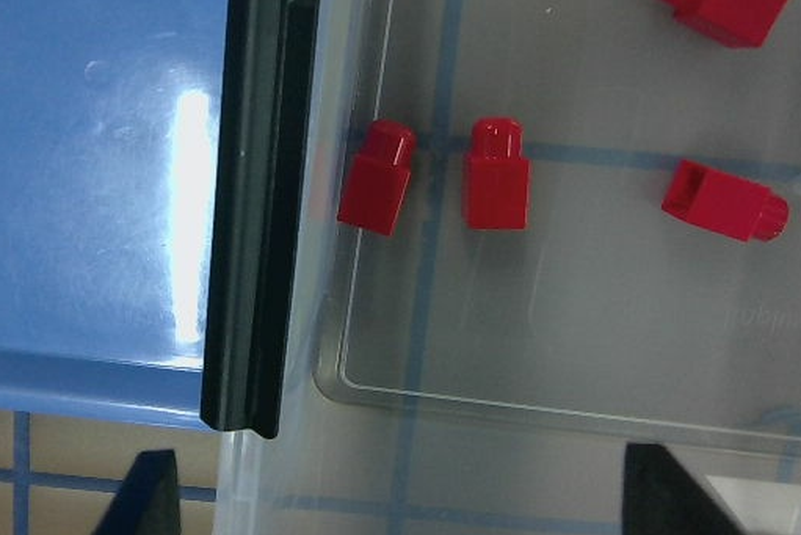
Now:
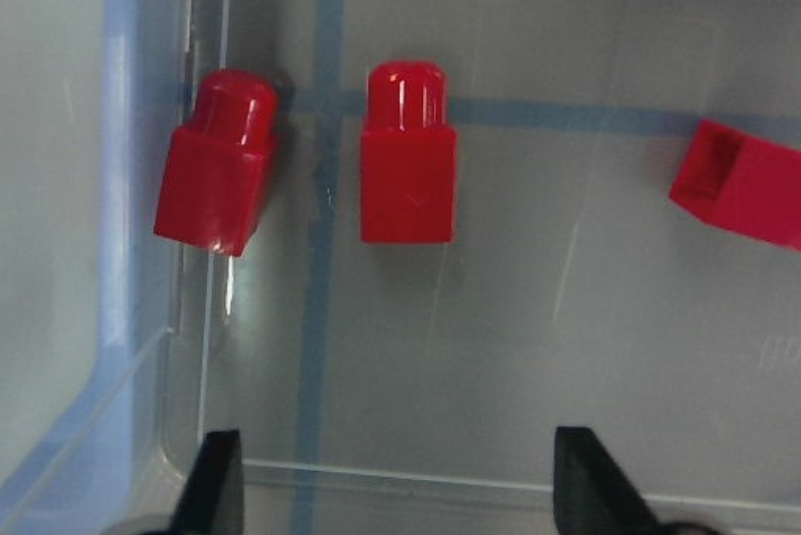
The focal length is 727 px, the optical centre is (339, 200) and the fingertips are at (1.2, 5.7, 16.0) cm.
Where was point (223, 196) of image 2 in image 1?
[383, 198]
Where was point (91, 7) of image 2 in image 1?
[336, 84]
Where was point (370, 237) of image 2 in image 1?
[474, 225]
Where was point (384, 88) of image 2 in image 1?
[483, 134]
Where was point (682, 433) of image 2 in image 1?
[676, 375]
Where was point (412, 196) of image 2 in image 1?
[501, 200]
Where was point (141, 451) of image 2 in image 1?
[307, 381]
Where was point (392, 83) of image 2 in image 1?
[489, 131]
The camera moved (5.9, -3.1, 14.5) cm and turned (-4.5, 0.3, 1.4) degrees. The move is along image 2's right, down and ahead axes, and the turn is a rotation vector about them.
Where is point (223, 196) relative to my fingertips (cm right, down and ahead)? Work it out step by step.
Match in image 1: (383, 198)
Lens distortion: small
Without the rotation = (383, 198) rotated by (4.5, -0.3, -1.4) degrees = (379, 140)
Parallax in x = 379 − 223 = 156 px
Pixels from centre = 379 − 339 = 40 px
Depth = (focal length × move right − pixels from centre × move ahead) ÷ parallax = (727 × 5.9 − 40 × 14.5) ÷ 156 = (4289.3 − 580) ÷ 156 = 3709.3 ÷ 156 = 23.8 cm
Right of the camera = (x − centre x) × depth ÷ focal length = (223 − 339) × 23.8 ÷ 727 = -3.8 cm
Down from the camera = (y − centre y) × depth ÷ focal length = (196 − 200) × 23.8 ÷ 727 = -0.1 cm
Offset = (right, down, depth) − fingertips = (-3.8, -0.1, 23.8) − (1.2, 5.7, 16.0) = (-5.0, -5.8, 7.8) cm
Between the fingers? no
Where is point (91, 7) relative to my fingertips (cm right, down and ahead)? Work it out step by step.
Match in image 1: (336, 84)
Lens distortion: small
Without the rotation = (336, 84) rotated by (4.5, -0.3, -1.4) degrees = (329, 25)
Parallax in x = 329 − 91 = 238 px
Pixels from centre = 329 − 339 = -10 px
Depth = (focal length × move right − pixels from centre × move ahead) ÷ parallax = (727 × 5.9 − (-10) × 14.5) ÷ 238 = (4289.3 − (-145)) ÷ 238 = 4434.3 ÷ 238 = 18.6 cm
Right of the camera = (x − centre x) × depth ÷ focal length = (91 − 339) × 18.6 ÷ 727 = -6.3 cm
Down from the camera = (y − centre y) × depth ÷ focal length = (7 − 200) × 18.6 ÷ 727 = -4.9 cm
Offset = (right, down, depth) − fingertips = (-6.3, -4.9, 18.6) − (1.2, 5.7, 16.0) = (-7.5, -10.6, 2.6) cm
Between the fingers? no
